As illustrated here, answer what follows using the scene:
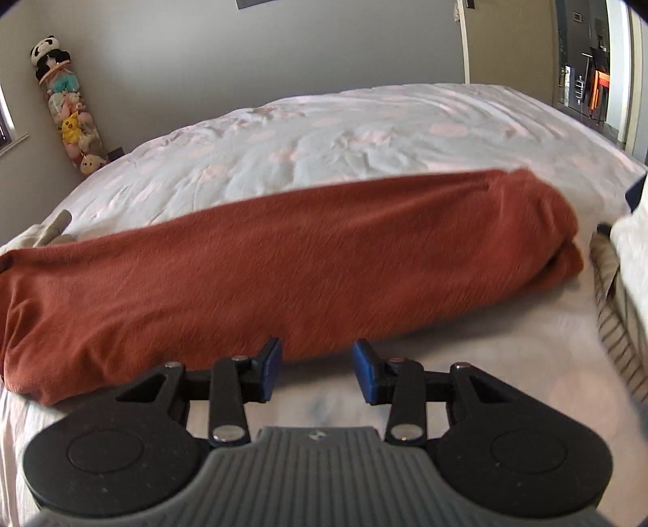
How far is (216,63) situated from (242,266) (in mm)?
1703

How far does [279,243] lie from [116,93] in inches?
79.72

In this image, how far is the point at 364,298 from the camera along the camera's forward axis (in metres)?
0.213

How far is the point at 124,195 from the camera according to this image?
57.0cm

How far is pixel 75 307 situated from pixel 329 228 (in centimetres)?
30.2

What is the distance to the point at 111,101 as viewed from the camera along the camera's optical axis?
140.0 centimetres

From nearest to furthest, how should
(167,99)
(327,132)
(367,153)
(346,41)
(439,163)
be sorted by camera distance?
(439,163), (367,153), (327,132), (346,41), (167,99)

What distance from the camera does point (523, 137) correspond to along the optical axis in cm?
43.3

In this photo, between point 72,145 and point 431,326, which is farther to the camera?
point 72,145

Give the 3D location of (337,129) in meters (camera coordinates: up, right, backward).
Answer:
(0.293, 0.037, -0.568)

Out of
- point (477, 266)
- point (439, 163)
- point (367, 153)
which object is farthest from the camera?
point (367, 153)

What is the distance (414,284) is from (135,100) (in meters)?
2.061

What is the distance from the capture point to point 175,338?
209 millimetres

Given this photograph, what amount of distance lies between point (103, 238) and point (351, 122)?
518 mm

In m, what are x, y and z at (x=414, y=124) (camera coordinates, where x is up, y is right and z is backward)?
(0.294, 0.186, -0.526)

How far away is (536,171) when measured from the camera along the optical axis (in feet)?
1.139

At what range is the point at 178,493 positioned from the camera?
0.038 m

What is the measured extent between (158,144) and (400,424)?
1.093 m

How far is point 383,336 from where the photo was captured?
0.197m

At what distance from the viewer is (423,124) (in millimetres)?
516

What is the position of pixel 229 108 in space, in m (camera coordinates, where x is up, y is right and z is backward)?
(0.971, -0.525, -1.552)

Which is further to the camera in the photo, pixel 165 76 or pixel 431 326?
pixel 165 76

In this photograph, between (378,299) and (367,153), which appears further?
(367,153)
